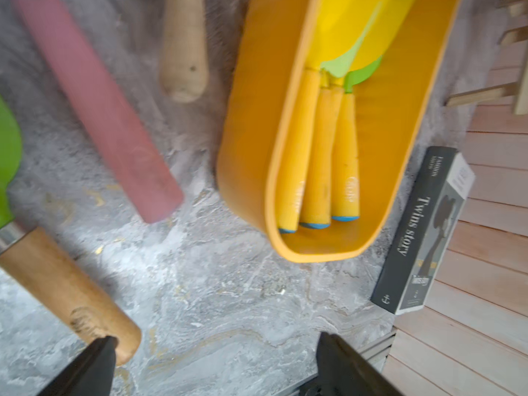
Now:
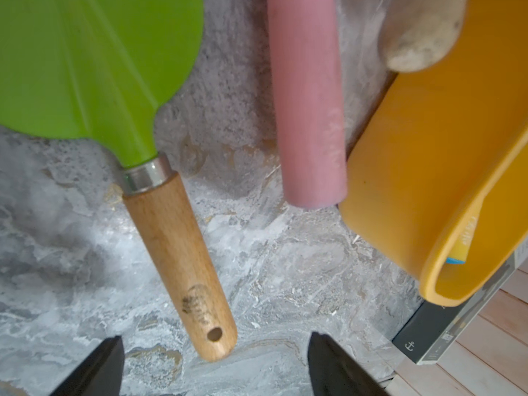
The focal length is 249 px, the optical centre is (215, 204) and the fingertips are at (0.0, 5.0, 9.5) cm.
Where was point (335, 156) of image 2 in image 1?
[153, 179]
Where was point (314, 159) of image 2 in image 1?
[136, 187]
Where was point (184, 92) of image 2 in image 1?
[29, 165]
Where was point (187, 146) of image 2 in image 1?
[50, 202]
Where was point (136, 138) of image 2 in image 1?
out of view
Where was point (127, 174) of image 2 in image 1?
out of view
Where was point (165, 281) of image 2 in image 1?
[54, 313]
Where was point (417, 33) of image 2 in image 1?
[170, 81]
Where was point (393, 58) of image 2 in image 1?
[171, 98]
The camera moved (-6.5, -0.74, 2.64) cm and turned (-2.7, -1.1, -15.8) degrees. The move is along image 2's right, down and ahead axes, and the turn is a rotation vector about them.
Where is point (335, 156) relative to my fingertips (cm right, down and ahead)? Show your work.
Same point in image 1: (153, 179)
Lens distortion: small
Without the rotation = (153, 179) rotated by (2.7, 1.1, 15.8) degrees = (168, 152)
Disparity in x = 168 − 335 = -167 px
Pixels from centre = 168 − 215 = -47 px
Depth = (focal length × move right − pixels from centre × move ahead) / disparity = (249 × (-6.5) − (-47) × 2.64) / (-167) = (-1618.5 − (-124.08)) / (-167) = -1494.42 / (-167) = 8.9 cm
Right of the camera = (x − centre x) × depth / focal length = (335 − 215) × 8.9 / 249 = 4.3 cm
Down from the camera = (y − centre y) × depth / focal length = (156 − 204) × 8.9 / 249 = -1.7 cm
From the fingertips = (right, down, depth) − fingertips = (4.3, -1.7, 8.9) − (0.0, 5.0, 9.5) = (4.3, -6.7, -0.6) cm
Between the fingers? no
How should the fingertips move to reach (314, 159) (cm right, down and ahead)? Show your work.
Same point in image 1: (136, 187)
Lens distortion: small
Without the rotation = (136, 187) rotated by (2.7, 1.1, 15.8) degrees = (150, 155)
Disparity in x = 150 − 314 = -164 px
Pixels from centre = 150 − 215 = -65 px
Depth = (focal length × move right − pixels from centre × move ahead) / disparity = (249 × (-6.5) − (-65) × 2.64) / (-164) = (-1618.5 − (-171.6)) / (-164) = -1446.9 / (-164) = 8.8 cm
Right of the camera = (x − centre x) × depth / focal length = (314 − 215) × 8.8 / 249 = 3.5 cm
Down from the camera = (y − centre y) × depth / focal length = (159 − 204) × 8.8 / 249 = -1.6 cm
From the fingertips = (right, down, depth) − fingertips = (3.5, -1.6, 8.8) − (0.0, 5.0, 9.5) = (3.5, -6.6, -0.7) cm
Between the fingers? no
